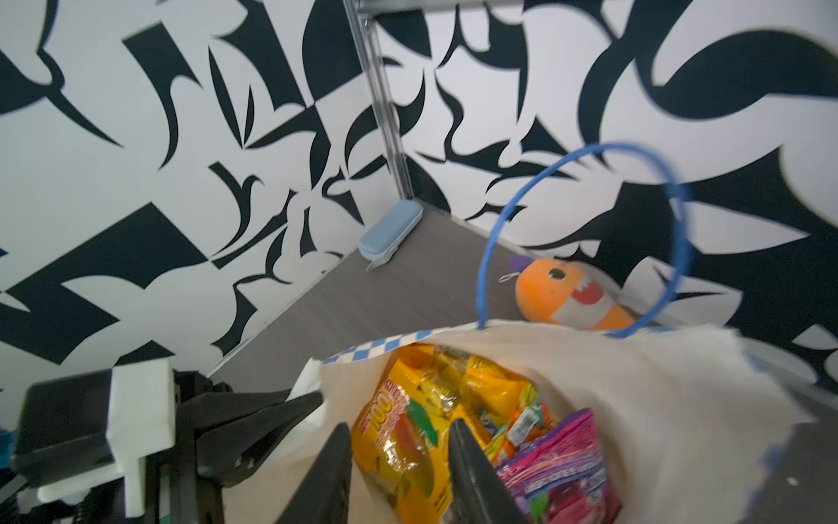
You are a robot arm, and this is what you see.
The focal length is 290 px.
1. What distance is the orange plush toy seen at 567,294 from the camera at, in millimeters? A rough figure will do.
402
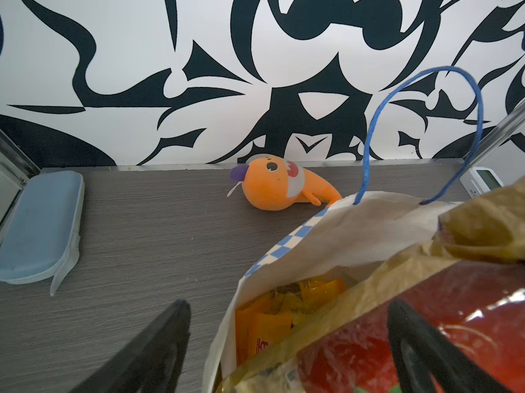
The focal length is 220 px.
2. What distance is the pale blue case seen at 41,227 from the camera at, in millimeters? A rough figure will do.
341
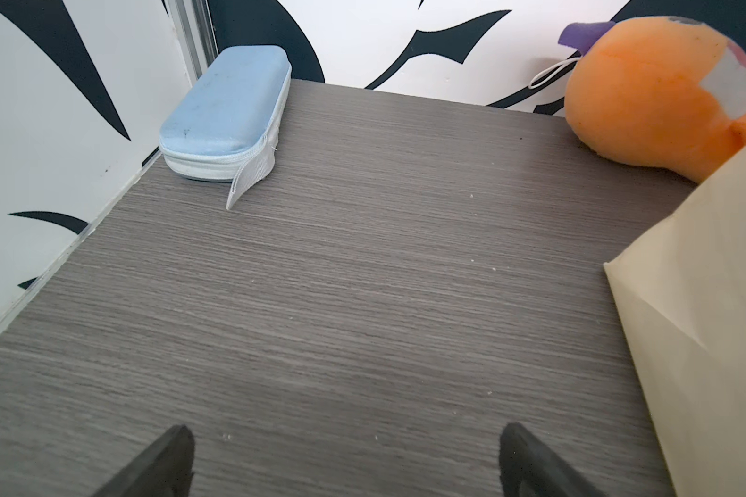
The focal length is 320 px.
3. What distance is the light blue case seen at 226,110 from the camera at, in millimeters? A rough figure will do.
256
